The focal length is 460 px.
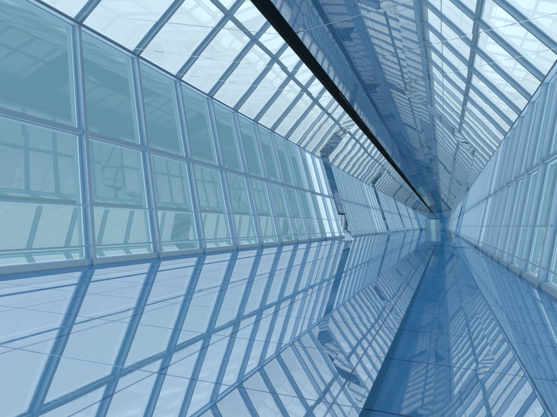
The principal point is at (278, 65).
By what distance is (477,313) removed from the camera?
15.9 ft

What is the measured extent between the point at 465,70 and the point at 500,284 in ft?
14.2

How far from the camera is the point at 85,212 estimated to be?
7.97 m

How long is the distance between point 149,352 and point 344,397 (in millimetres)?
1326

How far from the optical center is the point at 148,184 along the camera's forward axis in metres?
10.0

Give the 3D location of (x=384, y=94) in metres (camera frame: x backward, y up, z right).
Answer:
(-10.78, -0.68, 2.48)

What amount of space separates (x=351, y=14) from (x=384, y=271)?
5122 millimetres

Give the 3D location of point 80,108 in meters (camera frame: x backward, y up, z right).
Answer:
(-8.72, -0.83, -3.75)

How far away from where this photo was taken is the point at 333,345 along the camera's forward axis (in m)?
3.31

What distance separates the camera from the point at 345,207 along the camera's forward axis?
49064mm

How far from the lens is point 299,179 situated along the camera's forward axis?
38.6m

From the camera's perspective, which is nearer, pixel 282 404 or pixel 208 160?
pixel 282 404

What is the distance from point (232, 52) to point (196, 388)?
6.73 m

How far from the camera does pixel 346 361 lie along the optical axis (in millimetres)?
2941

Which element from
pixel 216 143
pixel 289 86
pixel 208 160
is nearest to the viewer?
pixel 289 86

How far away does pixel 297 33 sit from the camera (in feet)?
23.1

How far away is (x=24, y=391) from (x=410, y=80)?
8968 millimetres

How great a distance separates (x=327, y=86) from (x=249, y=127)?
1150 inches

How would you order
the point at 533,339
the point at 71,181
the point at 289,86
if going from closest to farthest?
1. the point at 533,339
2. the point at 289,86
3. the point at 71,181

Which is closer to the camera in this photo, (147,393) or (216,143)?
(147,393)

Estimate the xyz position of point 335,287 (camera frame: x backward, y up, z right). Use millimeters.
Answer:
(-6245, -3019, 778)

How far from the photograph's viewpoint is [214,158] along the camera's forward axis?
3672 cm

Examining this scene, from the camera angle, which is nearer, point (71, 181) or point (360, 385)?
point (360, 385)
